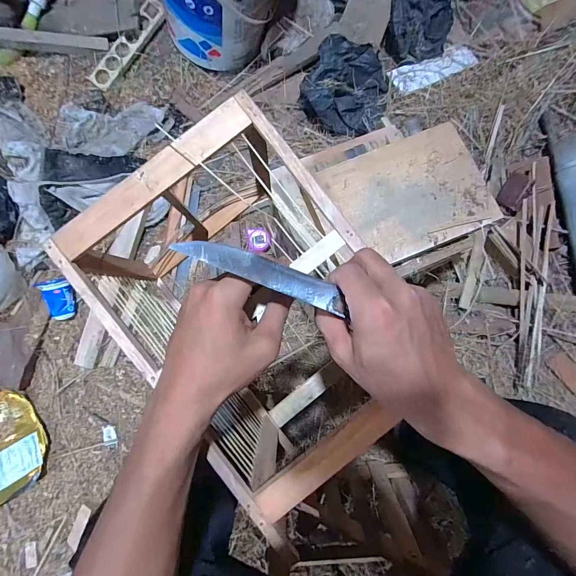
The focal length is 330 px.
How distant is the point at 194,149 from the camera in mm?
284

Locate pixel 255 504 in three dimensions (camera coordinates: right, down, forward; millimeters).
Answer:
(-27, 183, 283)

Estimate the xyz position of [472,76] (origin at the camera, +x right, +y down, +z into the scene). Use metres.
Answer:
(0.478, -0.547, 0.867)

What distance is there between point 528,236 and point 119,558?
0.930 metres

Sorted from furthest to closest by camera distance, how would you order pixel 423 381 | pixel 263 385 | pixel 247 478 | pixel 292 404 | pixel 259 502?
pixel 263 385, pixel 292 404, pixel 247 478, pixel 259 502, pixel 423 381

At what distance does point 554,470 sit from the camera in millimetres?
220

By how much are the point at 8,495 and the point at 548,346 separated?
49.23 inches

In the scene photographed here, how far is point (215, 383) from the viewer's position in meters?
0.229

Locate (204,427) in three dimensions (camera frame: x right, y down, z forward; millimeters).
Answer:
(-59, 98, 234)

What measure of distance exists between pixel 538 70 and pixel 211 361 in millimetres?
1086

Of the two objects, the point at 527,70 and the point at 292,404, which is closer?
the point at 292,404

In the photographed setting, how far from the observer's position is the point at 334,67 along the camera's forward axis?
0.851 m

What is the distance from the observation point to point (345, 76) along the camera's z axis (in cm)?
86.3

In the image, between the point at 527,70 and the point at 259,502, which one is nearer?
the point at 259,502

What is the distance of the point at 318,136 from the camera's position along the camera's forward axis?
873 mm

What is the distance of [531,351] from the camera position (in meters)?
0.769

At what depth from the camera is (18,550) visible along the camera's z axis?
27.43 inches

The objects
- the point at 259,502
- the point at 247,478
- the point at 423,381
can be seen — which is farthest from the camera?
the point at 247,478

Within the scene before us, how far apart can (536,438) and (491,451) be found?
0.039 m

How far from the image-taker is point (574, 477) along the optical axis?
0.222 meters

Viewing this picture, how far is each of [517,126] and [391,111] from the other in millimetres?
315

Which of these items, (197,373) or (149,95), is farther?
(149,95)

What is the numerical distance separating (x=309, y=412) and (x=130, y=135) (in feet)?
2.541
